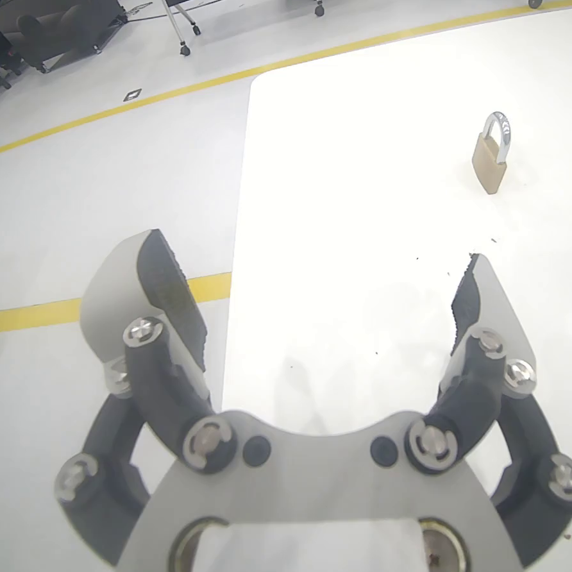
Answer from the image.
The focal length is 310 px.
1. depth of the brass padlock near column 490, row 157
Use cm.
25.7 cm
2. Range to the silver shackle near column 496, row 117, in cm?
24.2 cm
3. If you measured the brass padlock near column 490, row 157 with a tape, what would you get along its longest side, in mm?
64 mm
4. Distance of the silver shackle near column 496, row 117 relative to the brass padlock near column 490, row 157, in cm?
3.2 cm
